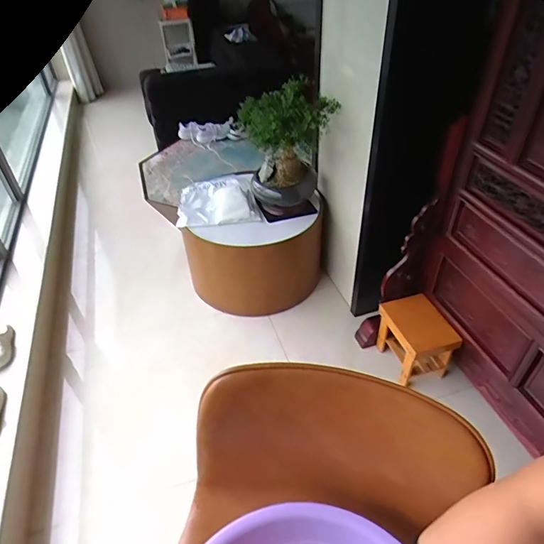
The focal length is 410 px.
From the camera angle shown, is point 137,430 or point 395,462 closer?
point 395,462

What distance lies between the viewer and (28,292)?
2.197 meters

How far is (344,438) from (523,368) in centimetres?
113.0

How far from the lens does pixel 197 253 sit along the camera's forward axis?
1.828m

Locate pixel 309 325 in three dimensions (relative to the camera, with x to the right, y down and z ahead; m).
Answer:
(0.176, 0.254, 1.940)

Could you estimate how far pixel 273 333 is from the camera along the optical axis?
199.8 centimetres

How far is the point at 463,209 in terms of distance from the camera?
1.389 m

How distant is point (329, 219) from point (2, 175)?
6.234ft

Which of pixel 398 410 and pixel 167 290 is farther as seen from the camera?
pixel 167 290

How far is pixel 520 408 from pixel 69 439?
95.56 inches

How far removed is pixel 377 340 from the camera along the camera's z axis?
71.49 inches

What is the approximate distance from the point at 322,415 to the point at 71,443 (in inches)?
100.11

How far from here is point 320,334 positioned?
6.305 ft

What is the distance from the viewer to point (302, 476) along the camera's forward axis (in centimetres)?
54.8

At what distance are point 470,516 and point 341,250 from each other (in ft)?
5.975

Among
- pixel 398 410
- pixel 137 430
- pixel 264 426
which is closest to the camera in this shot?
pixel 398 410

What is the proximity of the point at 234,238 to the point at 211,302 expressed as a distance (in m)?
0.397

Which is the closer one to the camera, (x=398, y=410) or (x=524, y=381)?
(x=398, y=410)

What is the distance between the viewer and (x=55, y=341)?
192.0 cm

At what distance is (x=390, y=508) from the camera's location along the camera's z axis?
51.8 cm

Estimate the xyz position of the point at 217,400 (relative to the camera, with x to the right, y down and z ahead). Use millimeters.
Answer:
(-62, 147, 469)

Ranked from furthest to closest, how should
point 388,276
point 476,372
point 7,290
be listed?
point 7,290 > point 388,276 > point 476,372

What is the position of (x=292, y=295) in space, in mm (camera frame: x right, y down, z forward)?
(101, 111, 1980)
